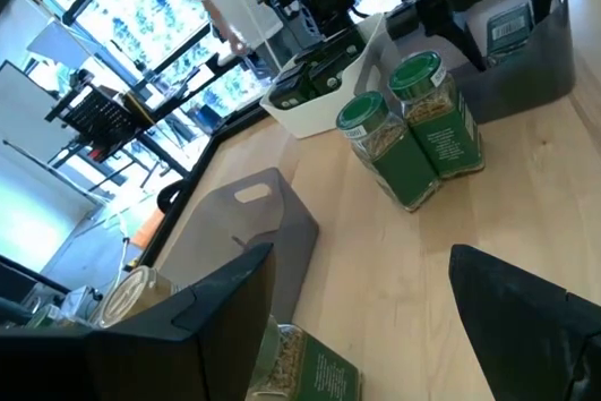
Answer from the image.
(1) Seen from the wrist camera, if a straight sideways move brings the gripper against the green-lidded jar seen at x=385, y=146, which side of the green-lidded jar, right or left, stays untouched?
Solution: Right
(2) Which way, left or right, should a helper shove the green-lidded jar, as seen by the camera, so the gap between it and the gripper grows?
Solution: Right
